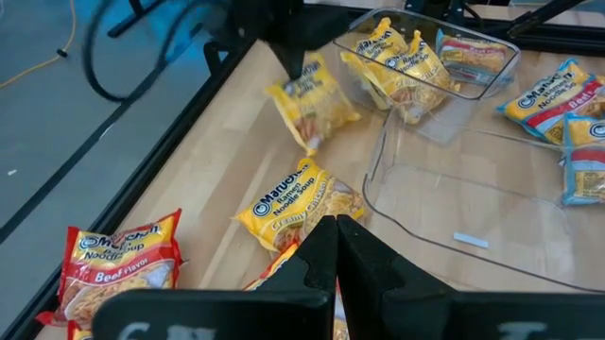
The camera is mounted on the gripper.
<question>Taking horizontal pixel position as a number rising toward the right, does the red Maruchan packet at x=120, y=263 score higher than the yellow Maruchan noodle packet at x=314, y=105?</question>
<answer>no</answer>
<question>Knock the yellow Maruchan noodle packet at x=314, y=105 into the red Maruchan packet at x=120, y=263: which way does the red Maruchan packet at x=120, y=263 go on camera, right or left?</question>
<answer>left</answer>
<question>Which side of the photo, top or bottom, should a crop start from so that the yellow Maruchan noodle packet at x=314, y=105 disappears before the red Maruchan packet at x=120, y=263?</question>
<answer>top</answer>
